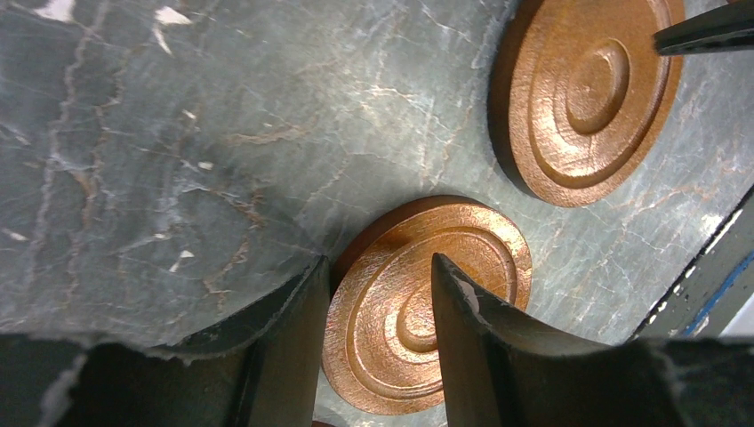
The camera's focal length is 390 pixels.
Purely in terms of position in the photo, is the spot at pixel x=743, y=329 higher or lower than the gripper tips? lower
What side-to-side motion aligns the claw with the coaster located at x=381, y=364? 0.1 centimeters right
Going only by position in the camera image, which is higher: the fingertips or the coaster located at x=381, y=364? the fingertips
